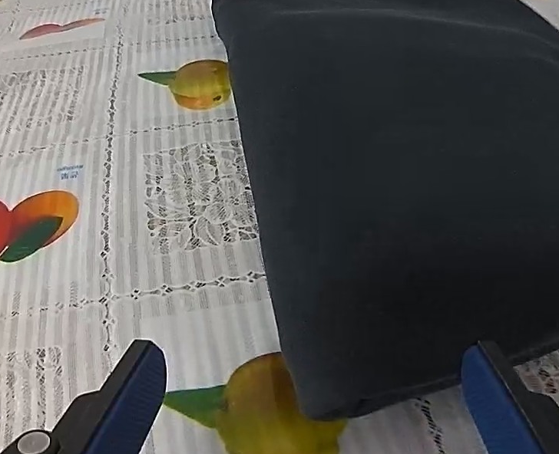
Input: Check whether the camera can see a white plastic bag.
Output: Nope
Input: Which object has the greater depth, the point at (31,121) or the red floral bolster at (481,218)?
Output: I don't see a red floral bolster.
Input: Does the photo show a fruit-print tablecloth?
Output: Yep
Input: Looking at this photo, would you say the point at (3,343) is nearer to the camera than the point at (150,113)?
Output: Yep
